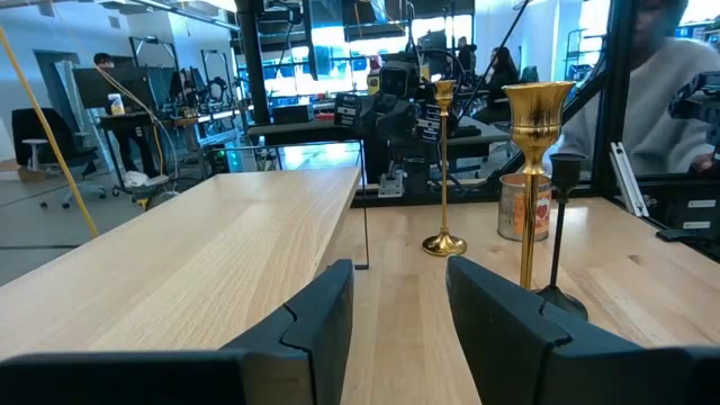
**Question:** How far would the fingers have to move in a straight line to touch the black stem seen at (560,208)?
A: 0.298 m
B: 0.136 m
**Answer:** A

